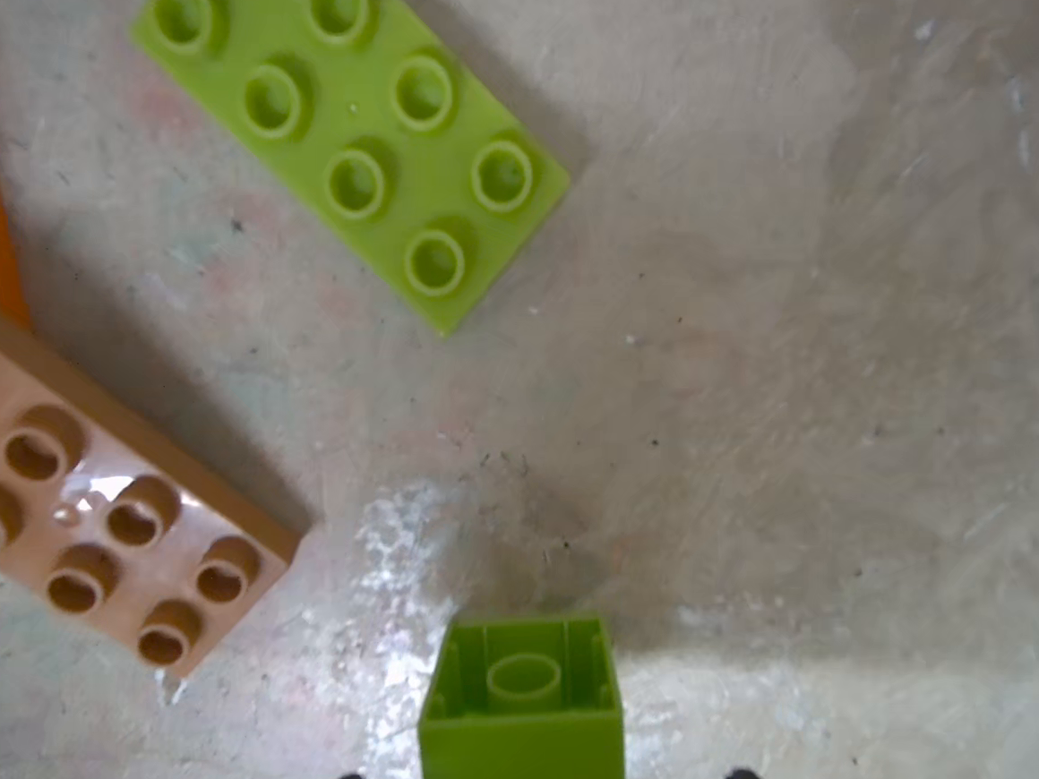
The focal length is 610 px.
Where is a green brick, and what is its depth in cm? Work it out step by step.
Pixel: (279, 31)
Edges: (277, 175), (423, 24)
Size in the image = sqrt((423 - 277)^2 + (175 - 24)^2) = 210 px
Physical size ≈ 3.1 cm
Depth = focal length * physical size / size in the image = 610 * 3.1 / 210 = 9.0 cm
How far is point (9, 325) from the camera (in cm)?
9.4
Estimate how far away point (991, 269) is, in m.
0.108
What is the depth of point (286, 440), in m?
0.113
